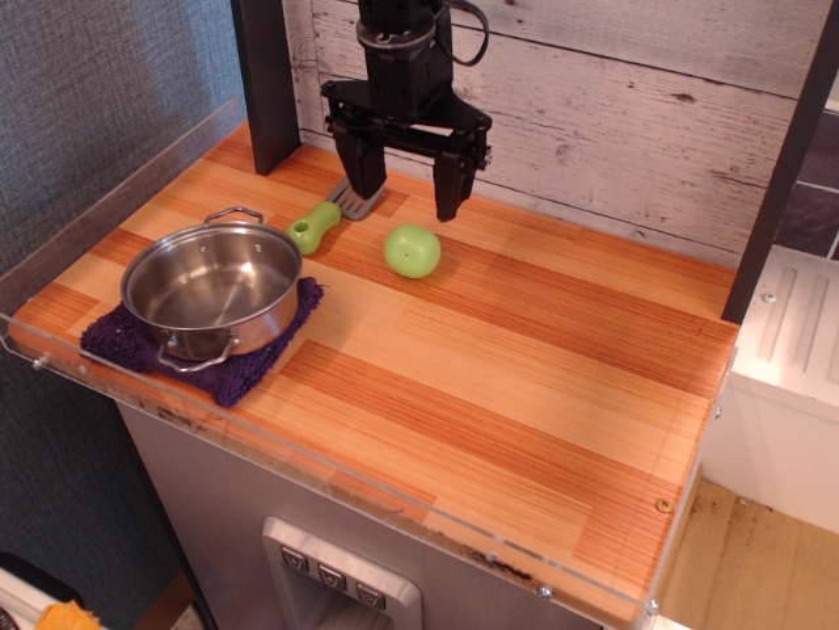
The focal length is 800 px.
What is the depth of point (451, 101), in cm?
43.0
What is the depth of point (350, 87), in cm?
44.6
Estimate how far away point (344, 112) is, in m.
0.449
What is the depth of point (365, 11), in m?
0.385
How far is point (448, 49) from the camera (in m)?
0.429
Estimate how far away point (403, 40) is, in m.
0.388
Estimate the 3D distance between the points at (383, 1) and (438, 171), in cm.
9.3
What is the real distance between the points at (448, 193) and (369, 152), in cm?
6.0
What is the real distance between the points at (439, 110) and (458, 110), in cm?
1.0
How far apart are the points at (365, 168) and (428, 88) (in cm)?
7.0
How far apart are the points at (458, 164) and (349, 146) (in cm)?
6.9
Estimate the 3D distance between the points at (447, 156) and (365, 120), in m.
0.062
